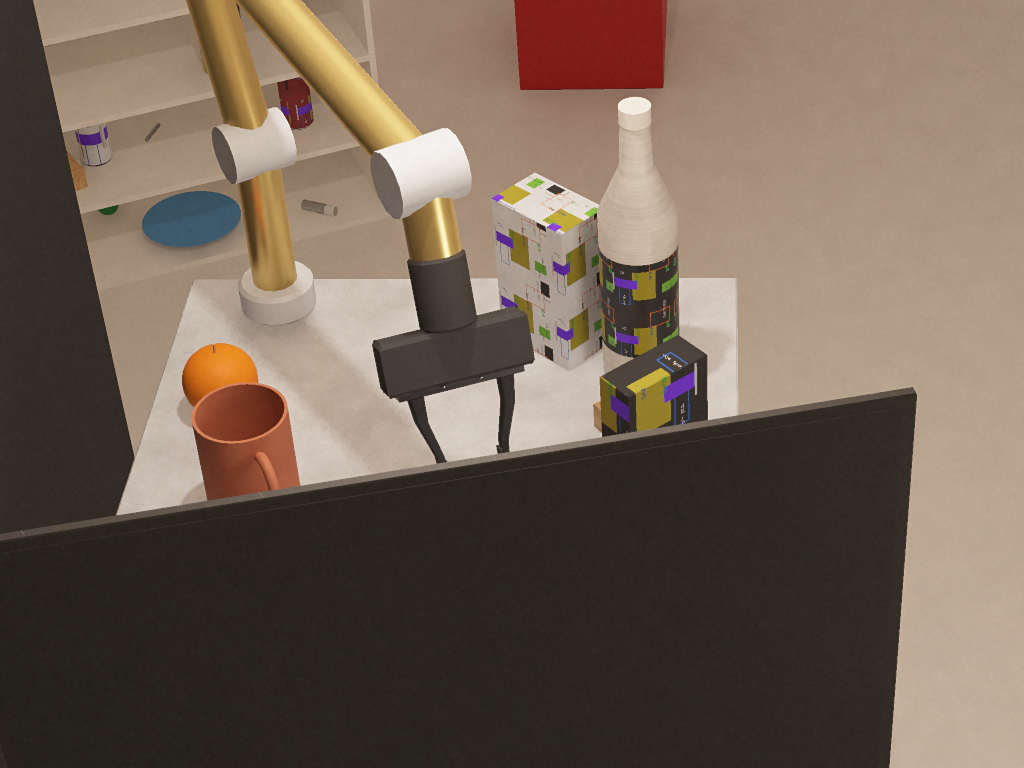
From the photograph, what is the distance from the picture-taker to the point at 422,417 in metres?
1.85

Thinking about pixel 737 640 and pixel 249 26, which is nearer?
pixel 737 640

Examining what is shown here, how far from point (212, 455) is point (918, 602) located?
1.33m

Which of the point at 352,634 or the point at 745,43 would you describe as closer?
the point at 352,634

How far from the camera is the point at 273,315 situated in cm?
221.0

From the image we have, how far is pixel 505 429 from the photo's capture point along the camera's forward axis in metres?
1.88

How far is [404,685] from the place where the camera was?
4.648ft

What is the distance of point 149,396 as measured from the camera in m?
3.40

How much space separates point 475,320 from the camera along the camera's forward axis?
6.051 feet

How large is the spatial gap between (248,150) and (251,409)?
0.27 m

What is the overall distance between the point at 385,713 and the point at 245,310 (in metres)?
0.87

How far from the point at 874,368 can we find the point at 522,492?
6.868 feet

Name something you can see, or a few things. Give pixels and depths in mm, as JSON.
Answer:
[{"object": "box", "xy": [550, 266], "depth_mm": 2069}, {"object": "mug", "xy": [249, 457], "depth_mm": 1923}]

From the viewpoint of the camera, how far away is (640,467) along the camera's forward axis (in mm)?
1337

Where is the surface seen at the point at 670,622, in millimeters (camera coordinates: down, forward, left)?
(159, 1425, -105)

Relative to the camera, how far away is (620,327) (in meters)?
2.06

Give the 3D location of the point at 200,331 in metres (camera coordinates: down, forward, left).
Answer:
(-0.054, 2.224, 0.323)

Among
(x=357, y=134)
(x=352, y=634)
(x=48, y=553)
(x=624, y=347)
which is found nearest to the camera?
(x=48, y=553)
